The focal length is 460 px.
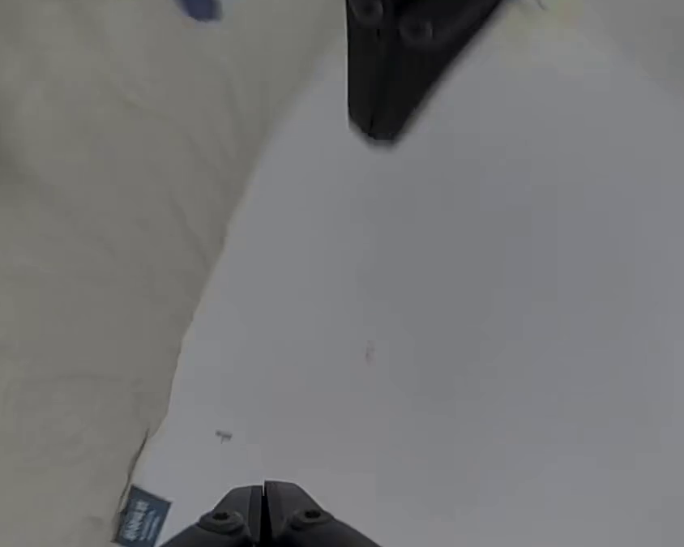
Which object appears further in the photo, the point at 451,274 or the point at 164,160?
the point at 451,274

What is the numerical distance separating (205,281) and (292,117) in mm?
589

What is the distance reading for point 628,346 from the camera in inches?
55.04

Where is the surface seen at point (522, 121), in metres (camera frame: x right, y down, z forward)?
(0.677, -0.555, 1.582)

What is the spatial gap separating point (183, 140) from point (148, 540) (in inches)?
39.78

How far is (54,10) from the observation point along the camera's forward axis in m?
0.259

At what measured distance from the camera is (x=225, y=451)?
43.41 inches

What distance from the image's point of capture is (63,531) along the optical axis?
24.37 inches

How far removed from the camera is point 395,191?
4.593ft

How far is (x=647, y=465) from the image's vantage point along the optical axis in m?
1.289

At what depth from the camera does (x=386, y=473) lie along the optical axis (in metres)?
1.162

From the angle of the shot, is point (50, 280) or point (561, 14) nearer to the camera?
point (50, 280)

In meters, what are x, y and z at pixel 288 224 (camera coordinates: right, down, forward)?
(-0.150, -0.140, 1.305)

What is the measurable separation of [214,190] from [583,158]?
1.412m

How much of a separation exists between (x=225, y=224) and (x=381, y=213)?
50.6 centimetres

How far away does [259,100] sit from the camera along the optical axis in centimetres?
90.2

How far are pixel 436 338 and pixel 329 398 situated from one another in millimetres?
350

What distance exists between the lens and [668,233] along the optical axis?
1.571 m

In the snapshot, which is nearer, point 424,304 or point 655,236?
point 424,304

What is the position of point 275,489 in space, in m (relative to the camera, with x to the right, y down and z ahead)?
(-0.014, 0.049, 0.095)

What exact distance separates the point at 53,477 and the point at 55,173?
45.7 centimetres

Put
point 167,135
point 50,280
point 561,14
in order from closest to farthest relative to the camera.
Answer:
point 50,280 → point 167,135 → point 561,14

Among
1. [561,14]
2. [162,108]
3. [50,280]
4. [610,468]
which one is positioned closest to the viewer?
[50,280]
